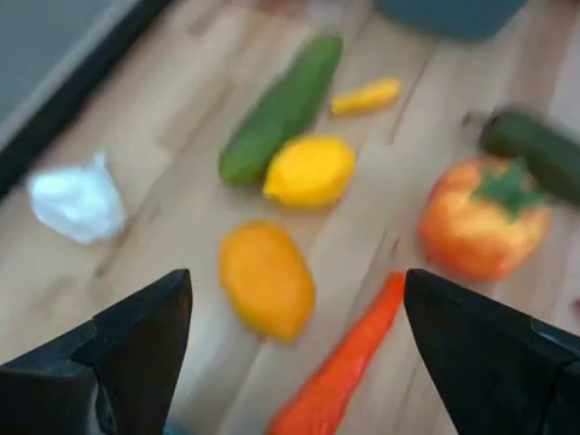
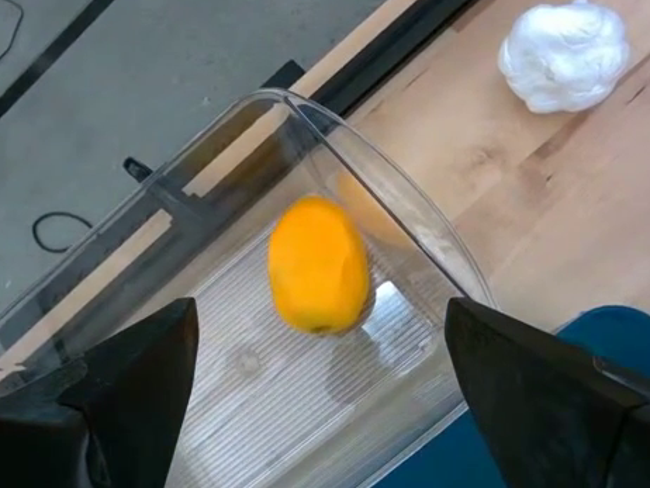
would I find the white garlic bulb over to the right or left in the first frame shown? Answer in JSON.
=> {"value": "left"}
